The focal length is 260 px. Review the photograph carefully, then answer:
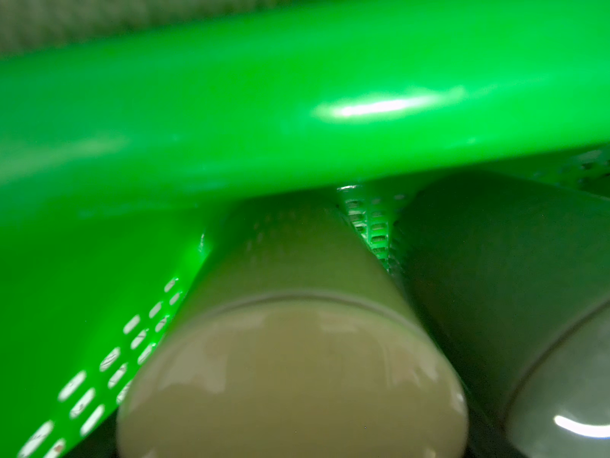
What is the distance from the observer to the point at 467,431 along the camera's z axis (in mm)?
62

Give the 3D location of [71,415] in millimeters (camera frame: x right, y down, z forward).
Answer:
(-70, 53, 75)

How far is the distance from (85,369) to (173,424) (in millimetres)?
52

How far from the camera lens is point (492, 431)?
63 mm

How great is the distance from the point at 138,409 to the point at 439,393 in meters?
0.063

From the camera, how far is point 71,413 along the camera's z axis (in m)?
0.075

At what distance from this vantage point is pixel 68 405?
0.245 ft

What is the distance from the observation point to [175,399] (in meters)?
0.050

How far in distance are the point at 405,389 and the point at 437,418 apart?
0.010 metres

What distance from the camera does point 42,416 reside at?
0.219 feet

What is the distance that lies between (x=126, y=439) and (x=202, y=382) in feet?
0.067

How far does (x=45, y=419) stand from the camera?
0.223ft

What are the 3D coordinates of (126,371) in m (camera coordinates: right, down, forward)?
(-0.067, 0.050, 0.095)

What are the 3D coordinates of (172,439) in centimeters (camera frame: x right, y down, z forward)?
(-2.6, 3.9, 5.0)

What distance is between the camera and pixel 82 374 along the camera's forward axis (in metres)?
0.078

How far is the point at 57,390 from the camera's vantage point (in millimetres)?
70
